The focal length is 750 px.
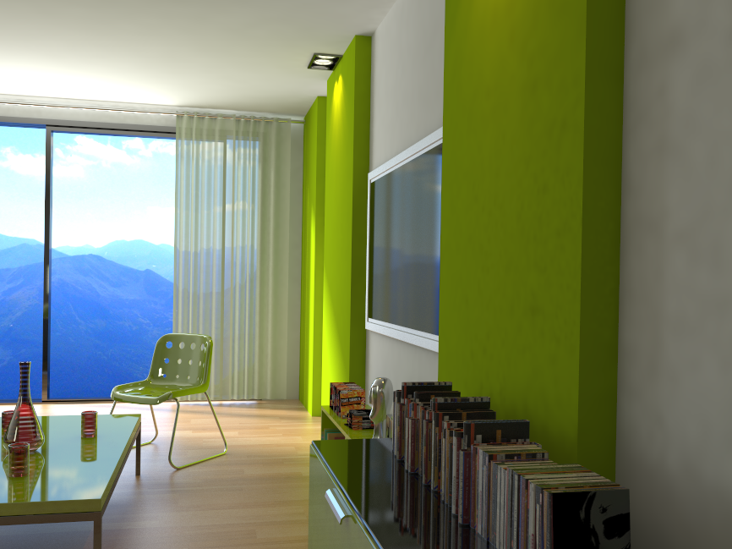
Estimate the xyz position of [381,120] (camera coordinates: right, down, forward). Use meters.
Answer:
(0.09, -0.89, 4.33)

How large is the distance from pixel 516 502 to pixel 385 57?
3.31 m

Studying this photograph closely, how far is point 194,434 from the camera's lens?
17.7 feet

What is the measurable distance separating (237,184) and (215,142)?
0.42 m

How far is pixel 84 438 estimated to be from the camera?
11.9ft

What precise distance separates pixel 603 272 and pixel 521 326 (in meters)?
0.37

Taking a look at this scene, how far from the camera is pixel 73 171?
490 inches

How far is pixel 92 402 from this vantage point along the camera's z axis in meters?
6.65

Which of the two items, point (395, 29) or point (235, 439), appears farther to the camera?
point (235, 439)

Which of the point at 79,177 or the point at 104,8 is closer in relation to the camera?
the point at 104,8

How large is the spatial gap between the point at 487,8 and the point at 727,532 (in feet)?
5.63

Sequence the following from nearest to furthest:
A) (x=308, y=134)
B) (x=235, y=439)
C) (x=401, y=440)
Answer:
1. (x=401, y=440)
2. (x=235, y=439)
3. (x=308, y=134)

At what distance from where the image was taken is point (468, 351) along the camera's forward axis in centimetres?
252

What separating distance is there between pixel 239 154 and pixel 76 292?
6845mm

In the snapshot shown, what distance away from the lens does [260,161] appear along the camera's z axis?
22.5 feet

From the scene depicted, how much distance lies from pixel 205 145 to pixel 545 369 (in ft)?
17.5

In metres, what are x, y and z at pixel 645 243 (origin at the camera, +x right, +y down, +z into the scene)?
(0.63, -0.07, 1.69)

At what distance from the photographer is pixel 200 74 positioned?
5.60 metres

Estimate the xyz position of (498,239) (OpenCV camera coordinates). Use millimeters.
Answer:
(404, -106, 2284)

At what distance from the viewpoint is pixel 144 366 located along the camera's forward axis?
12.7 metres

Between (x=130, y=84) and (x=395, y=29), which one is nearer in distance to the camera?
(x=395, y=29)

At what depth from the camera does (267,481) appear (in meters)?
4.18

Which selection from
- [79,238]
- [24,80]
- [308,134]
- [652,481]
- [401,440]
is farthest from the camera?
[79,238]
